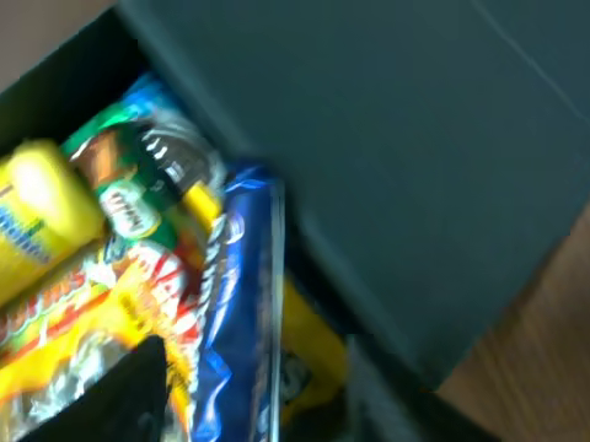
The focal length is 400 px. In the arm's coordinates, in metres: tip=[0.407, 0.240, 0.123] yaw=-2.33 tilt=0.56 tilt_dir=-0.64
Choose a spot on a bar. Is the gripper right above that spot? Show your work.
Bar: at (245, 307)
Where the gripper would land: (260, 338)
Offset right in the image: about -0.005 m
Offset up in the image: about 0.011 m
Image right, in the arm's axes = (cos(yaw), sin(yaw)) = (cos(-2.33), sin(-2.33)) = (-0.688, -0.725)
Image up, in the arm's axes = (-sin(yaw), cos(yaw)) = (0.725, -0.688)
Move = offset right * image right + offset up * image up = -0.005 * (-0.688, -0.725) + 0.011 * (0.725, -0.688) = (0.011, -0.004) m
New position = tip + move = (0.407, 0.240) + (0.011, -0.004) = (0.418, 0.236) m
Distance to move = sqrt(0.011^2 + (-0.004)^2) = 0.012 m
Lined up (within 0.02 m)? 0.012 < 0.02, so yes
